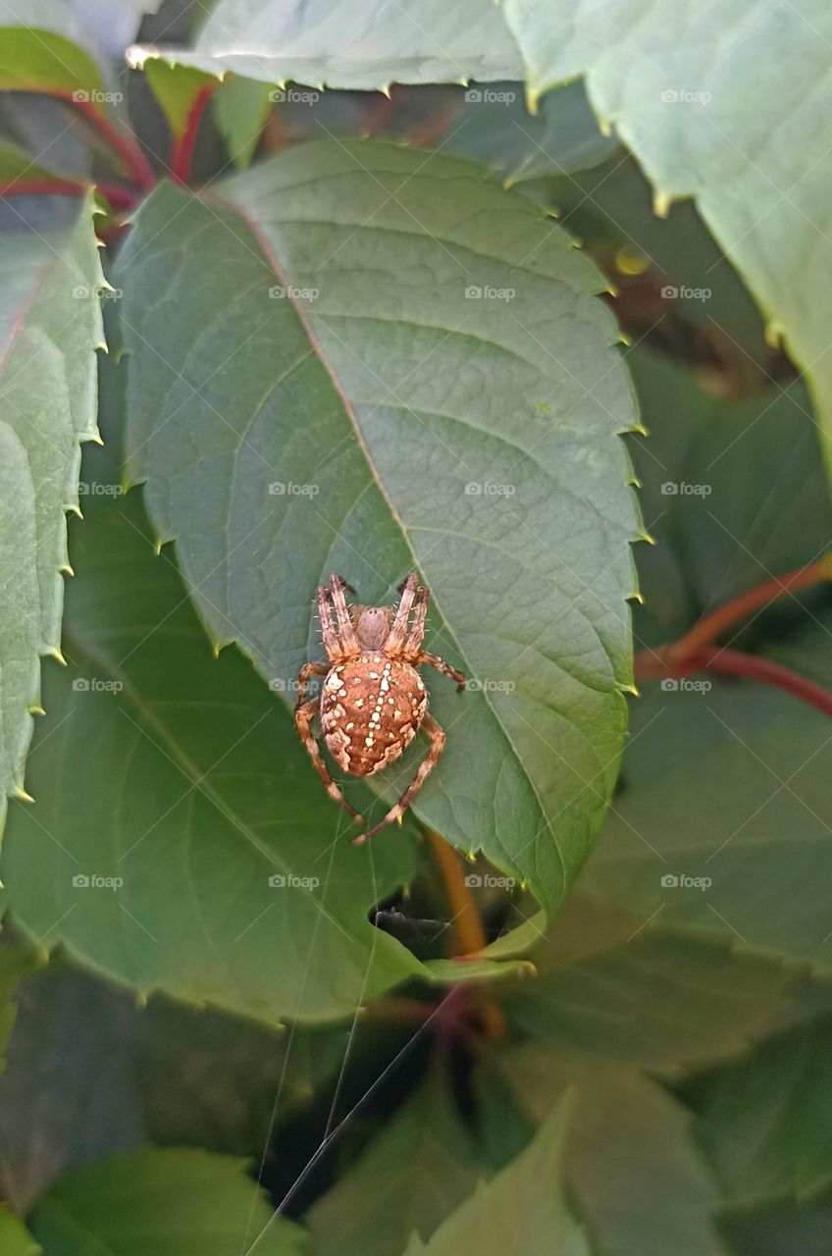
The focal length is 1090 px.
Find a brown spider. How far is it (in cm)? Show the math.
Location: (370, 689)
Opposite edges: (365, 839), (372, 608)
Size in the image = √((372 - 365)² + (839 - 608)²) = 231 px
Real size ≈ 2.1 cm
Distance from the camera = focal length × real size / size in the image = 1090 × 2.1 / 231 = 9.9 cm
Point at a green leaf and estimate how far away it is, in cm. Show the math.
Location: (402, 456)
Opposite edges: (251, 174), (591, 839)
Size in the image = √((591 - 251)² + (839 - 174)²) = 747 px
Real size ≈ 5.8 cm
Distance from the camera = focal length × real size / size in the image = 1090 × 5.8 / 747 = 8.5 cm
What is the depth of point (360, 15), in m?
0.082
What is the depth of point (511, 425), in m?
0.085
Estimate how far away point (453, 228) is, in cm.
8.8
